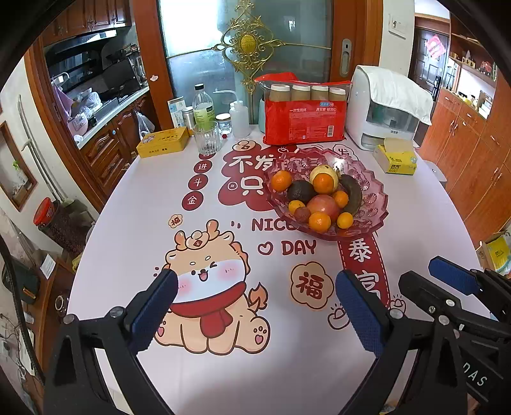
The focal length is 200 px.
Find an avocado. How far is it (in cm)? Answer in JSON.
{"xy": [300, 190], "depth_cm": 38.7}
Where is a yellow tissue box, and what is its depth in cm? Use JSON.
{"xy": [398, 157], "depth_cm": 47.9}
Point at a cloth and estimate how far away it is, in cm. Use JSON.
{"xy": [397, 89], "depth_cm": 38.2}
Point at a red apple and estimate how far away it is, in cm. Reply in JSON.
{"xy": [323, 206], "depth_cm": 36.0}
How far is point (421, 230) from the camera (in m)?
0.38
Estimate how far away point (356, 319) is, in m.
0.08
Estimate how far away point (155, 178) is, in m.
0.54
